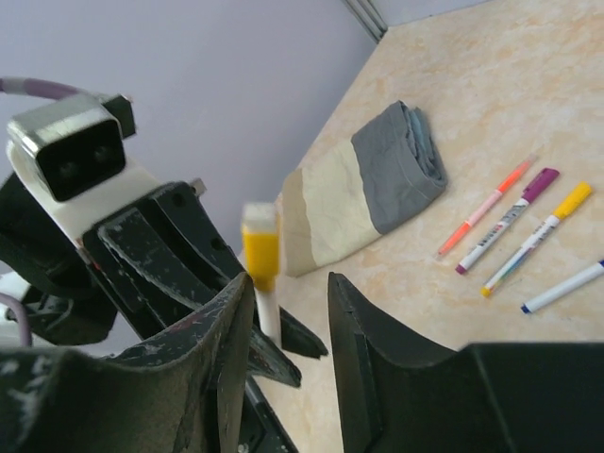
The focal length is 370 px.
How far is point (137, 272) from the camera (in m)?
0.191
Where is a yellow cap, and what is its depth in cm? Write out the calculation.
Location: (583, 189)
Opposite edges: (558, 217), (588, 185)
Span in the image = √((588 − 558)² + (217 − 185)²) = 44 px
Actual span ≈ 3.9 cm
Distance from the camera = focal length × actual span / span in the image = 370 × 3.9 / 44 = 32.8 cm
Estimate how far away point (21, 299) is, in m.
0.299
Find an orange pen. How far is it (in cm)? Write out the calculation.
Location: (525, 165)
Opposite edges: (438, 256), (535, 155)
Span in the image = √((535 − 438)² + (256 − 155)²) = 140 px
Actual span ≈ 15.1 cm
Distance from the camera = focal length × actual span / span in the image = 370 × 15.1 / 140 = 39.9 cm
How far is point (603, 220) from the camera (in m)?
0.324
